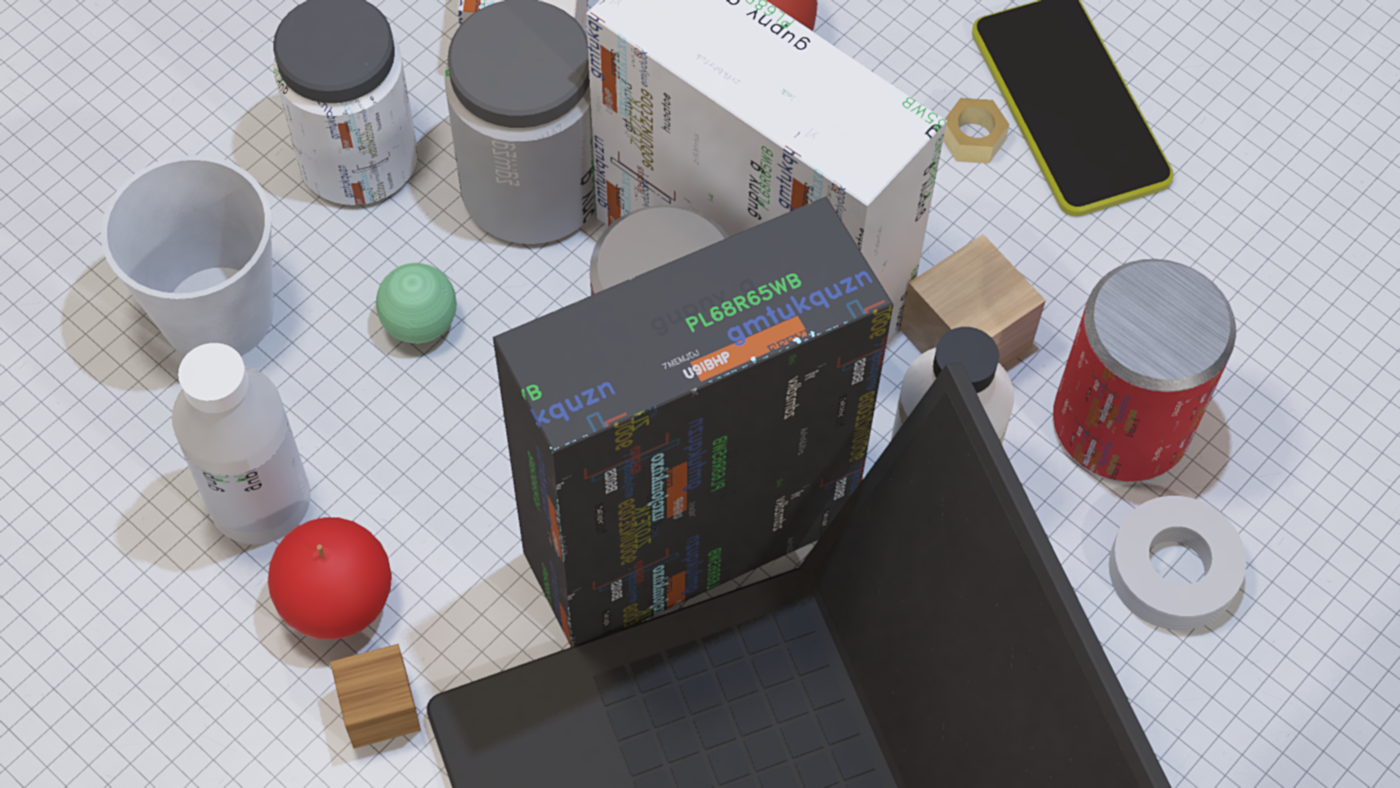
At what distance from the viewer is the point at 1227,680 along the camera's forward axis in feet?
3.67

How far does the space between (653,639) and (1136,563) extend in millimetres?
246

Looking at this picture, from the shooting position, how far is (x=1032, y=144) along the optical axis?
1258 mm

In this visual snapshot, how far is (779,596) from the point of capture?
112.3 cm

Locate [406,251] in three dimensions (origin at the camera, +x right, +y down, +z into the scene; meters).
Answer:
(-0.161, -0.078, 1.228)

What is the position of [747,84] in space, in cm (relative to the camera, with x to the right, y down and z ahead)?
(2.2, -14.6, 105.7)

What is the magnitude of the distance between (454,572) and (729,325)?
0.27 metres

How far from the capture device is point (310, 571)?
1080mm

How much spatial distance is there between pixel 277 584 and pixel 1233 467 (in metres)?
0.49

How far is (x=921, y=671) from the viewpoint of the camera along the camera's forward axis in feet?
3.42

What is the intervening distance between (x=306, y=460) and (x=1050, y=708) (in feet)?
1.40

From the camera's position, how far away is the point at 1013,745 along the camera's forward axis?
983 millimetres

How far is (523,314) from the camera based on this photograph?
1211 millimetres

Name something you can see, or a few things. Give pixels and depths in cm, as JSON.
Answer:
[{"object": "cup", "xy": [194, 250], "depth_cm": 120.2}, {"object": "phone", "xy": [1072, 105], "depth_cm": 126.9}]

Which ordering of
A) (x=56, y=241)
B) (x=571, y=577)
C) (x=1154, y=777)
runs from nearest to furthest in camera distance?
(x=1154, y=777), (x=571, y=577), (x=56, y=241)

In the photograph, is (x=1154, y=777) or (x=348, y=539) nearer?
(x=1154, y=777)

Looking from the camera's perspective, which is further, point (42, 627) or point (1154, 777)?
point (42, 627)

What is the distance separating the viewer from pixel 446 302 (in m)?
1.18
